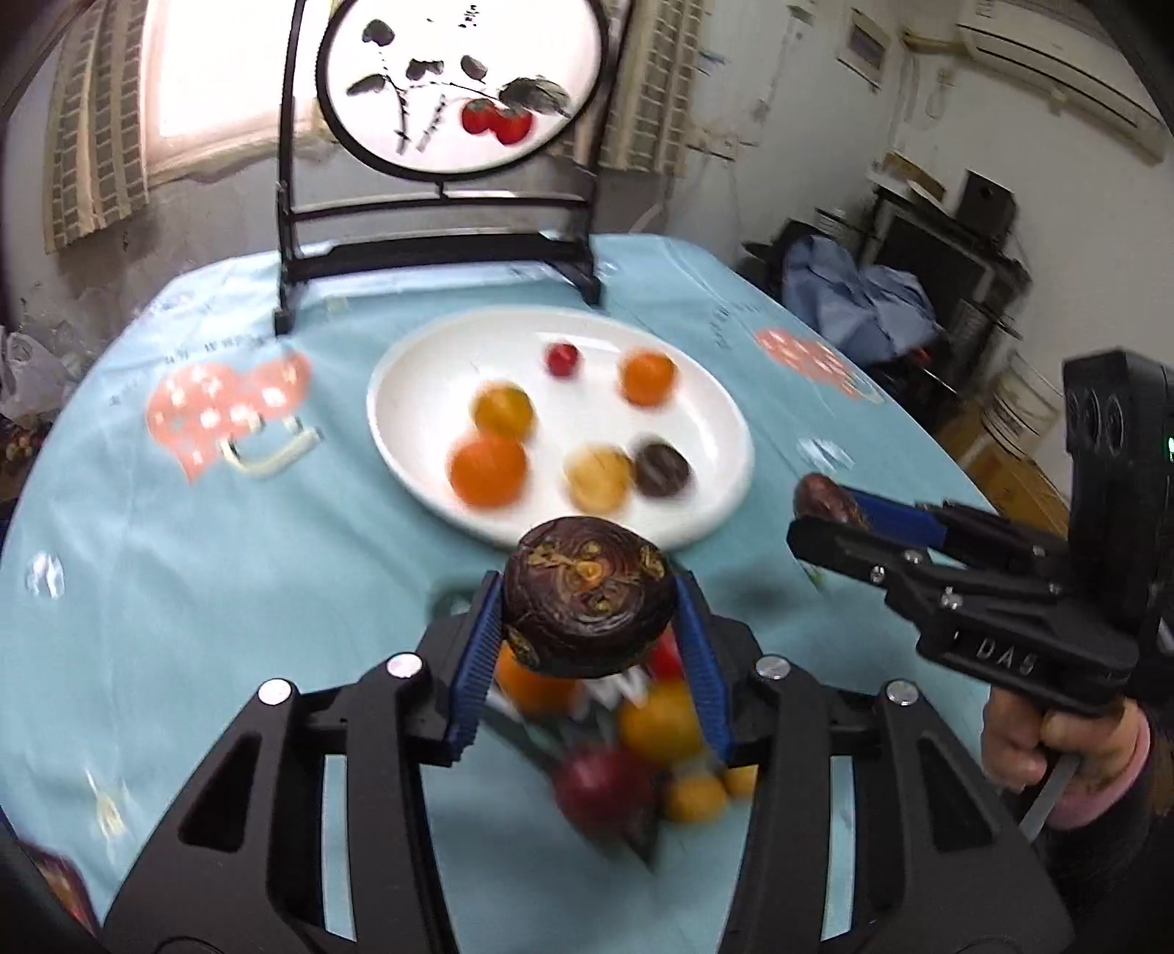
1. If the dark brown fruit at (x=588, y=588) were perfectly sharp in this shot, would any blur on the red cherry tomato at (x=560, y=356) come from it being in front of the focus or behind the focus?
behind the focus
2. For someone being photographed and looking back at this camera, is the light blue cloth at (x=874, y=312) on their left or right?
left
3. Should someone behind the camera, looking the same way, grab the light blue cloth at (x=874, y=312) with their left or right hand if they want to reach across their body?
left
